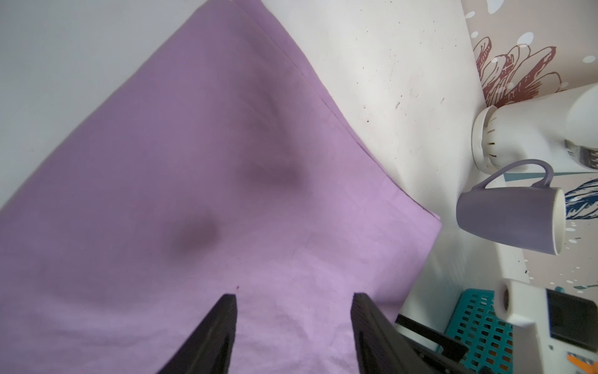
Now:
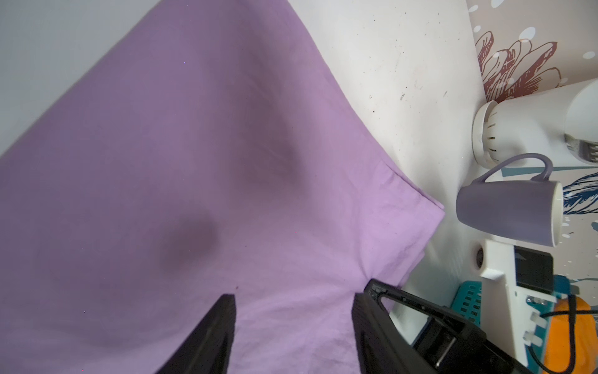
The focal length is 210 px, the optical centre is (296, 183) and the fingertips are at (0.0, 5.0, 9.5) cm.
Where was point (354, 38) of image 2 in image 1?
[347, 50]
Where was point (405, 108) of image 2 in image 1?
[400, 116]
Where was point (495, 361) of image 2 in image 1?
out of view
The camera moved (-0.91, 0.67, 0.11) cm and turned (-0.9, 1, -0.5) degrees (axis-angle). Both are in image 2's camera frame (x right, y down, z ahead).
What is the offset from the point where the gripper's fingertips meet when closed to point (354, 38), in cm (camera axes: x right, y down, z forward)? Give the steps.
Same point in image 1: (347, 50)
Lens distortion: small
Without the rotation = (347, 50) rotated by (0.9, -1, 0.5) degrees = (345, 46)
Disparity in x = 345 − 354 = -9 px, too small to triangulate
Depth by eye ≈ 20.5 cm
Right of the camera ≈ 5.8 cm
Down from the camera ≈ -13.2 cm
Offset = (right, down, depth) − fingertips = (5.8, -13.2, 20.5) − (0.0, 5.0, 9.5) = (5.8, -18.2, 11.0) cm
Between the fingers? no
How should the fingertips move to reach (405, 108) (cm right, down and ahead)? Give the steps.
Same point in image 1: (400, 116)
Lens distortion: small
Without the rotation = (400, 116) rotated by (0.9, -1, 0.5) degrees = (397, 114)
Disparity in x = 397 − 405 = -8 px, too small to triangulate
Depth by eye ≈ 25.6 cm
Right of the camera ≈ 13.4 cm
Down from the camera ≈ -8.5 cm
Offset = (right, down, depth) − fingertips = (13.4, -8.5, 25.6) − (0.0, 5.0, 9.5) = (13.4, -13.5, 16.1) cm
Between the fingers? no
